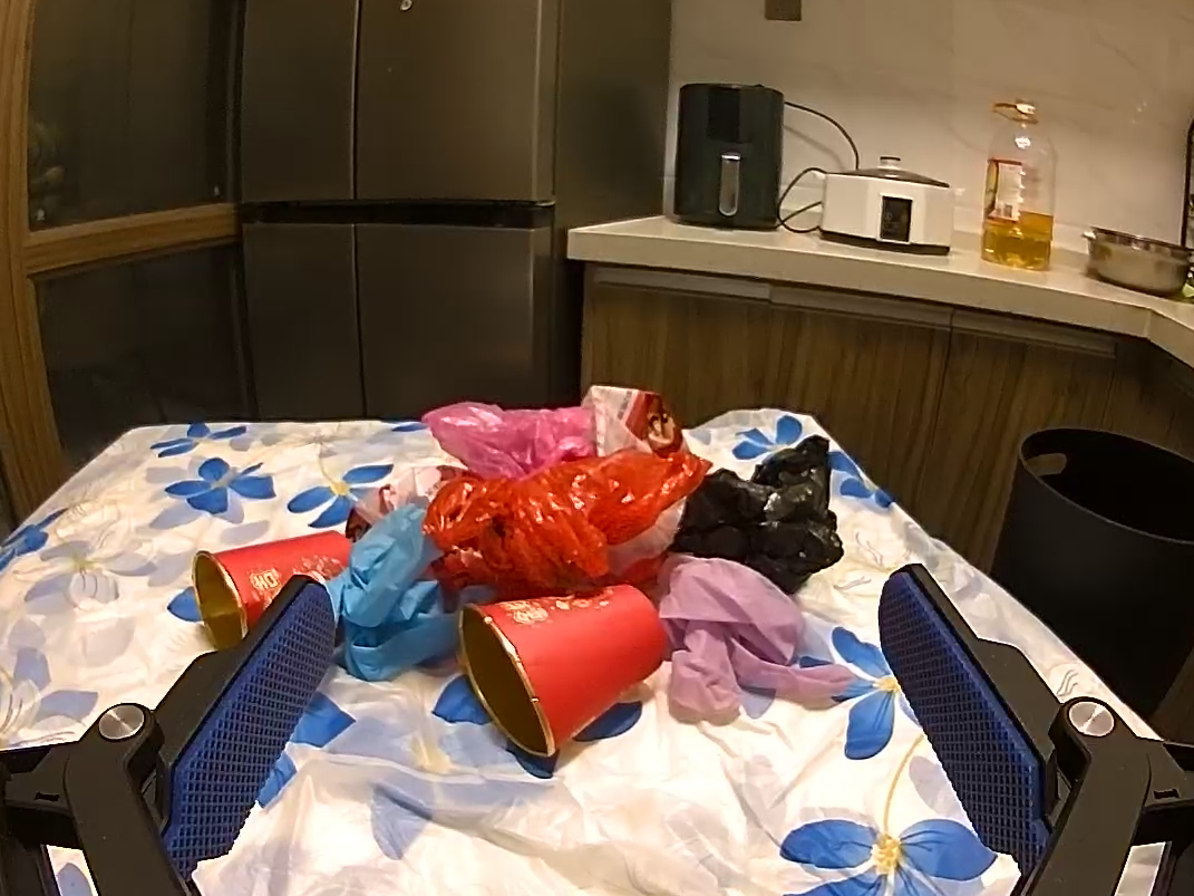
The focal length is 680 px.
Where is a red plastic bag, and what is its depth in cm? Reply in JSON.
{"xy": [544, 530], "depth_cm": 32.7}
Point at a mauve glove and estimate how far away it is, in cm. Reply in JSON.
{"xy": [729, 620], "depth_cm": 34.3}
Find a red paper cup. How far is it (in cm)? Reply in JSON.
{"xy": [544, 661], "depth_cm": 28.2}
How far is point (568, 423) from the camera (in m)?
0.417
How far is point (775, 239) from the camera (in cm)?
118.4
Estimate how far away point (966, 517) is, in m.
1.025
